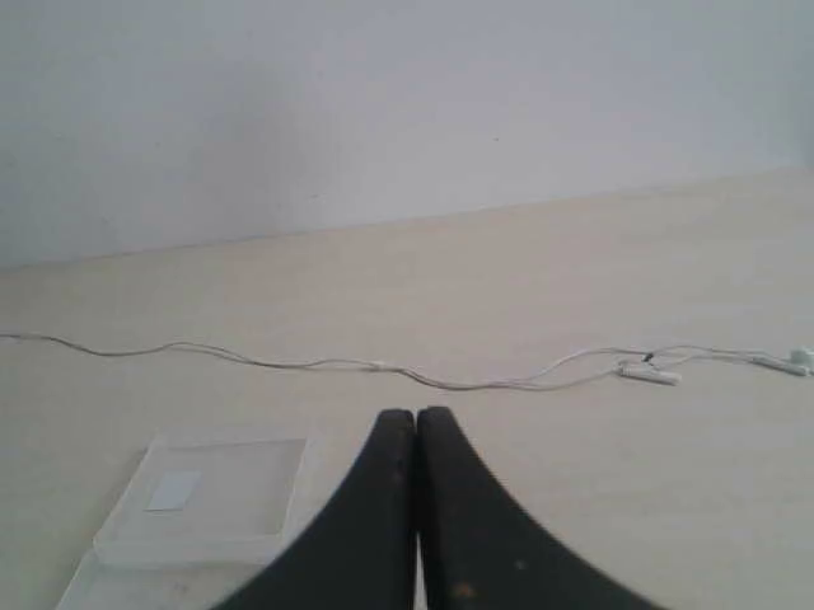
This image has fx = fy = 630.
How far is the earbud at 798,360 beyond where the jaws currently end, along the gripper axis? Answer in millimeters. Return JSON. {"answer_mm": 276}
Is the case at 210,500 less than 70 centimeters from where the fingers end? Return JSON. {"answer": true}
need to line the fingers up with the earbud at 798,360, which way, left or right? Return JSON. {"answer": "right"}
